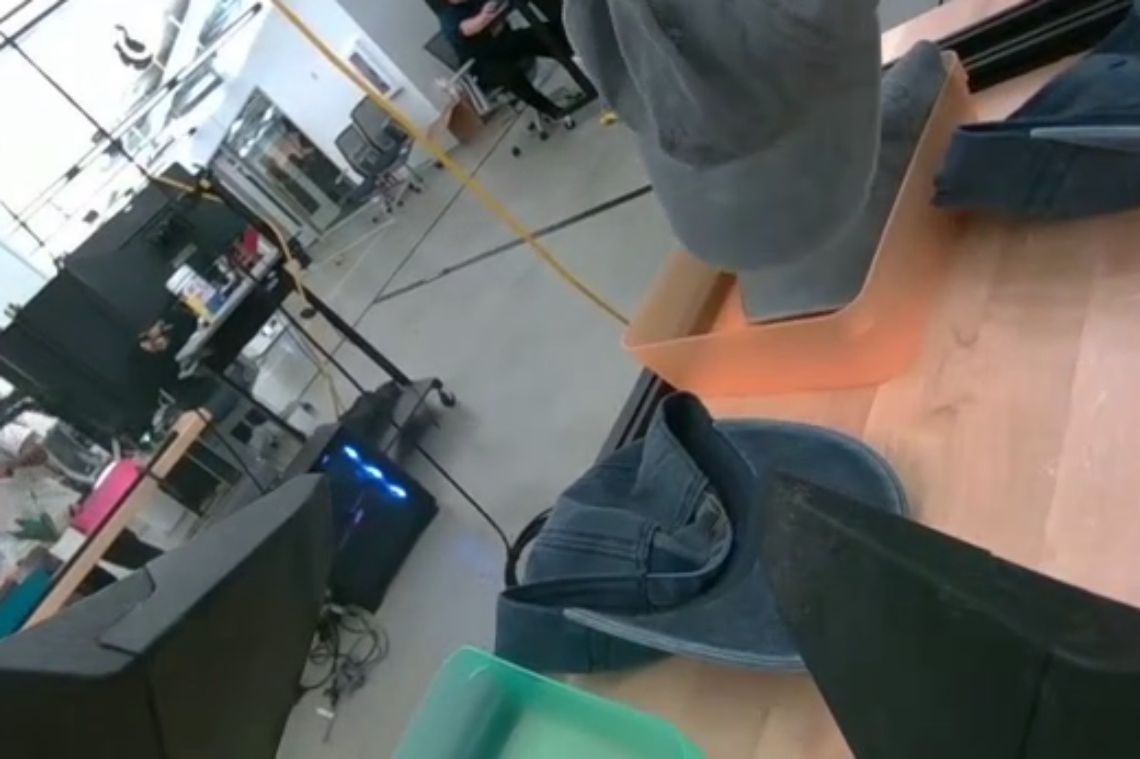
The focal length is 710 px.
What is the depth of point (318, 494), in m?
0.10
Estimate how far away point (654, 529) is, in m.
0.44
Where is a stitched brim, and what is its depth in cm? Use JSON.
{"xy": [726, 628], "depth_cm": 34.3}
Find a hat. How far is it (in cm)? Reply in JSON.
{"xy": [731, 53], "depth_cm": 34.5}
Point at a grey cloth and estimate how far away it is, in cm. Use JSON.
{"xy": [803, 288], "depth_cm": 44.7}
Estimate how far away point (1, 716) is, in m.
0.04
